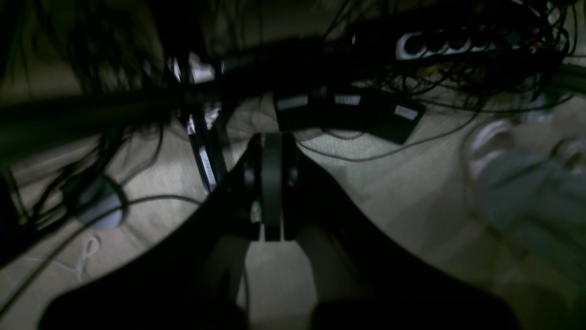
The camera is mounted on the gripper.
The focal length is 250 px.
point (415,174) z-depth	24.3 cm.
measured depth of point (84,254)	25.6 cm.
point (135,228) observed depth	24.5 cm.
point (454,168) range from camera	24.0 cm.
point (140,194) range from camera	23.3 cm.
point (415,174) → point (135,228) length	27.7 cm.
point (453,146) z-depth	23.2 cm.
